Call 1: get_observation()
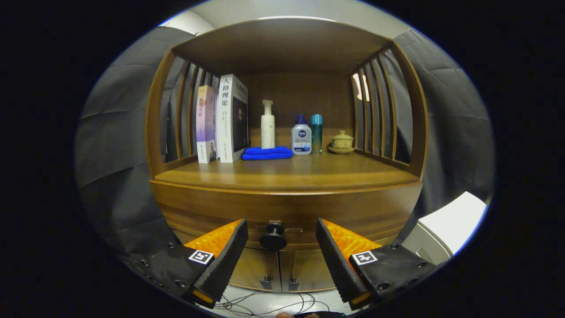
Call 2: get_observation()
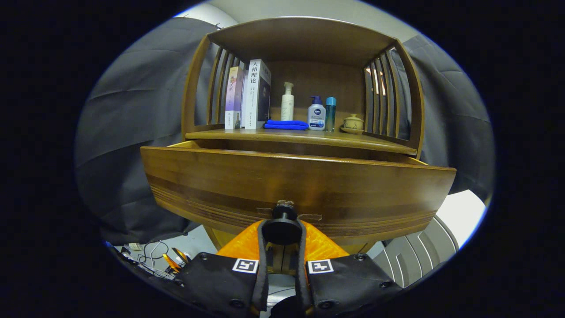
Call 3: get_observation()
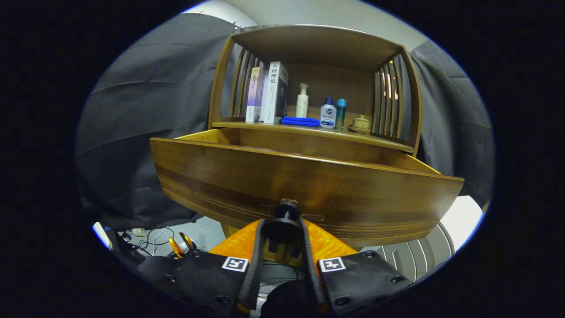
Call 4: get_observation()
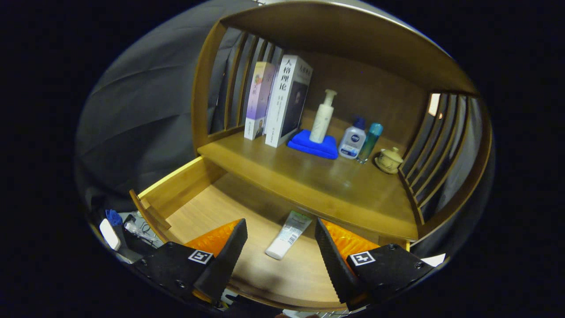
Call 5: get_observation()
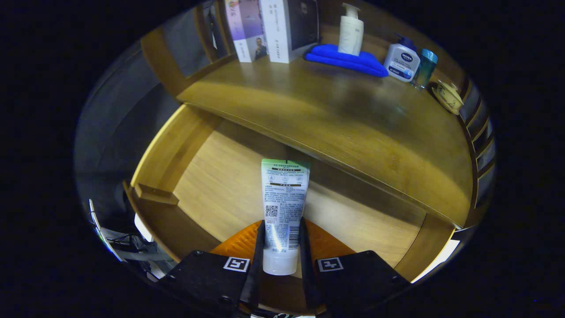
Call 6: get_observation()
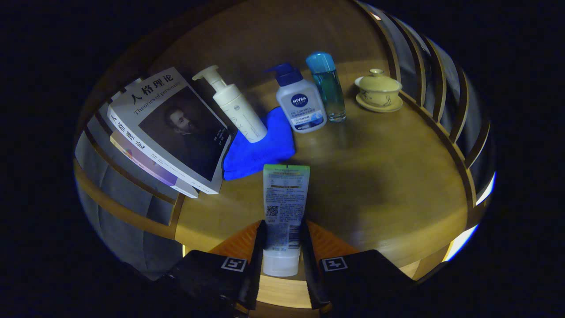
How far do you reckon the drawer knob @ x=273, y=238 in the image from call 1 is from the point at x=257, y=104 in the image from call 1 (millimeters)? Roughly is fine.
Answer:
497
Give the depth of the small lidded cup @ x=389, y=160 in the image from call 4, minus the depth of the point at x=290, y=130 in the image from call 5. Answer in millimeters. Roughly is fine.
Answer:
222
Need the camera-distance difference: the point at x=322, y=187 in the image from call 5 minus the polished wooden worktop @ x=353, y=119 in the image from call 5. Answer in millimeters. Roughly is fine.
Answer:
91
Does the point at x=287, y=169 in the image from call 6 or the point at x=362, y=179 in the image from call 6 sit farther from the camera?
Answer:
point at x=362, y=179 in the image from call 6
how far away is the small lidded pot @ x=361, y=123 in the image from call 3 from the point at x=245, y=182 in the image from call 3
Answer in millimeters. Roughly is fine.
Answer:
500
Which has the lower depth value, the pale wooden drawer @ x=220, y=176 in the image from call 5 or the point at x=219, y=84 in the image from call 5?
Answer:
point at x=219, y=84 in the image from call 5
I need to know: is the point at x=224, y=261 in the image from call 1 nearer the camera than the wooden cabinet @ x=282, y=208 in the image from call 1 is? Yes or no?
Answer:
yes
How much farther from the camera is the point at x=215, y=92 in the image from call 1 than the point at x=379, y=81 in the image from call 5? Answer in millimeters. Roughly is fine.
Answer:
180
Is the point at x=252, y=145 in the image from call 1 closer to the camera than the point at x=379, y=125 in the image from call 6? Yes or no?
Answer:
no
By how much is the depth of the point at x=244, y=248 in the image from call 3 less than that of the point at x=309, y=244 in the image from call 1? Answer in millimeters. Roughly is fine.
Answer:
122
